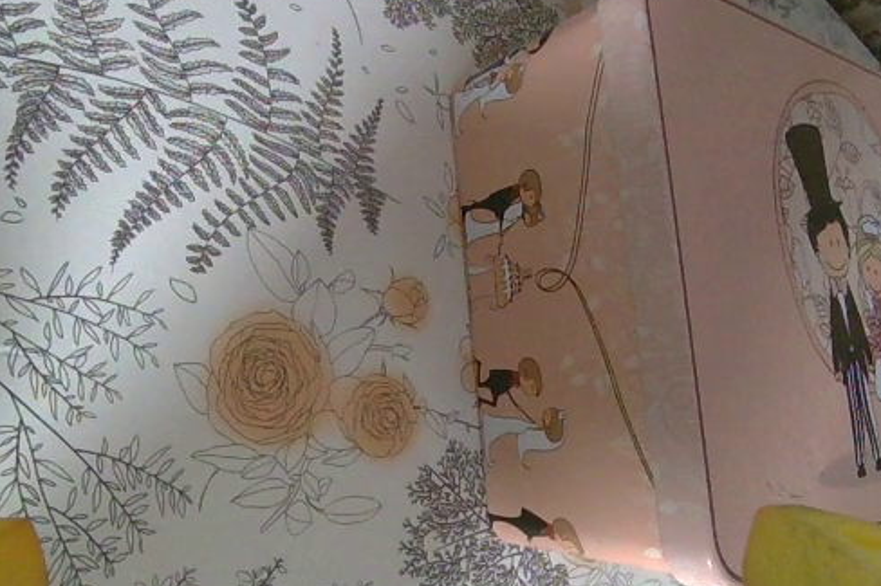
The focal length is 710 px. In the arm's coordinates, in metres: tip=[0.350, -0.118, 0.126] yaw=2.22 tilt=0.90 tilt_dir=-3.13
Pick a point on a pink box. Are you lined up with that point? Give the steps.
Pink box: pixel (712, 300)
Going straight down, the gripper lands at: (135, 505)
Offset right in the image ≈ 0.127 m
Offset up in the image ≈ 0.052 m
Image right, in the arm's axes = (cos(yaw), sin(yaw)) = (cos(2.22), sin(2.22)) = (-0.605, 0.797)
Image up, in the arm's axes = (-sin(yaw), cos(yaw)) = (-0.797, -0.605)
Move = offset right × image right + offset up × image up = 0.127 × (-0.605, 0.797) + 0.052 × (-0.797, -0.605) = (-0.118, 0.070) m
Goal = tip + move = (0.350, -0.118) + (-0.118, 0.070) = (0.232, -0.048) m
Length of the move = √((-0.118)² + 0.070²) = 0.137 m
Lined up (within 0.02 m)? 0.137 ≥ 0.02, so no
